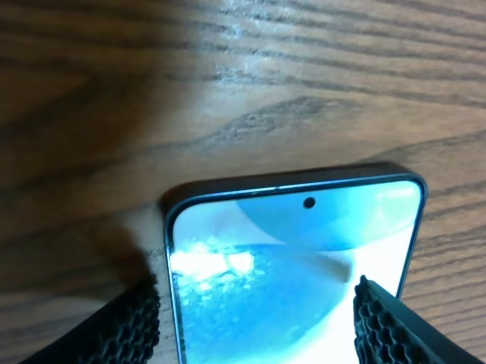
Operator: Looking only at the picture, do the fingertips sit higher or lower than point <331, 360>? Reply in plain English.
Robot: In the picture, the fingertips appear higher than point <331, 360>.
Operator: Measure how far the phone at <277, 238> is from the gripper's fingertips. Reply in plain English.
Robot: The distance from the fingertips to the phone at <277, 238> is 2.2 cm.
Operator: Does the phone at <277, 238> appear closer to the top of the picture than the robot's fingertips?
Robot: Yes.
